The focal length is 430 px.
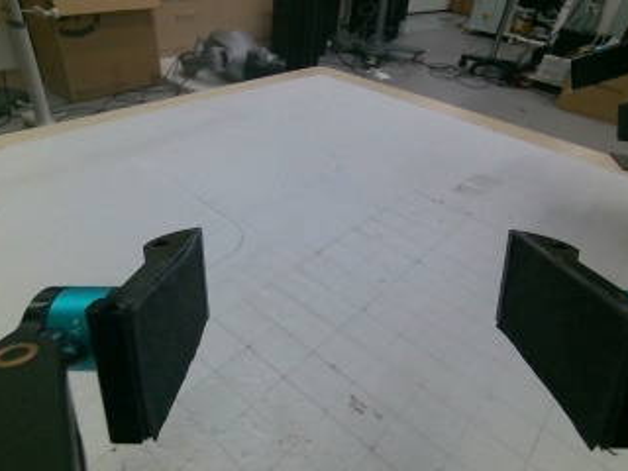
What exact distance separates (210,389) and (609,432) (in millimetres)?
149

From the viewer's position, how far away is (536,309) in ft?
0.298

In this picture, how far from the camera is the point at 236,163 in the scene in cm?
35.0

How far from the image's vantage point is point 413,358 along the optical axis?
205mm

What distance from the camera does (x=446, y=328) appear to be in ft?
0.730

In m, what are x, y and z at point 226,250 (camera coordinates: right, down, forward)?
(-0.053, 0.009, 0.259)

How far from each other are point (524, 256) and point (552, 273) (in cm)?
1.1

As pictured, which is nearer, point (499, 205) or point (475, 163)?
point (499, 205)

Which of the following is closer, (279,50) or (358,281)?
(358,281)

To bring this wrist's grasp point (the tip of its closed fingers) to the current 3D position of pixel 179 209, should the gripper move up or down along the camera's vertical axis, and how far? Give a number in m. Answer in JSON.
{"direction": "up", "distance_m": 0.025}

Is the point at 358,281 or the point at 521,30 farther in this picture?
the point at 521,30

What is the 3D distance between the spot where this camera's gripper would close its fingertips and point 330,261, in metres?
0.146

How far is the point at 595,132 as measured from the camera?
2425 mm

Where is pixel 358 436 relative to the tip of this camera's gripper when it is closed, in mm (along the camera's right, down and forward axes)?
(9, 73, 57)

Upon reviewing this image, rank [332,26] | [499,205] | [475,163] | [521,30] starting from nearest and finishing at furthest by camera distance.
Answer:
[499,205] → [475,163] → [332,26] → [521,30]

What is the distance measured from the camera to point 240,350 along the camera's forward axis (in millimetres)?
200

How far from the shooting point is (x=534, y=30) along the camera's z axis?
3601 millimetres

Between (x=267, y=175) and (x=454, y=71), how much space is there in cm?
333.5

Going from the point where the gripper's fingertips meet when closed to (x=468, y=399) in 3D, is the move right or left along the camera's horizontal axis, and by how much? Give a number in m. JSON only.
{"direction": "right", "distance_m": 0.059}

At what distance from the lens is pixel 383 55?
10.800 ft

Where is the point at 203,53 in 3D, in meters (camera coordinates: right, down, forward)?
(-0.627, -1.027, 2.399)

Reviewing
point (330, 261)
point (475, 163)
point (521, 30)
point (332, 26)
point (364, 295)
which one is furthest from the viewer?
point (521, 30)

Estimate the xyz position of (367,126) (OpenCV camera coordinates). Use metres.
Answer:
(0.056, -0.113, 0.444)

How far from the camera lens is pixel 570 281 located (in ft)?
0.262

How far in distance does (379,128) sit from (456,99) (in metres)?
2.498

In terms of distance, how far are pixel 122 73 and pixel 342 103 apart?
6.963ft

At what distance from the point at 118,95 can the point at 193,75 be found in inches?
17.57
